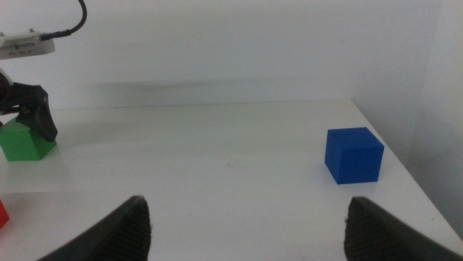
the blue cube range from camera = 14.7 inches
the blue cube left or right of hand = Right
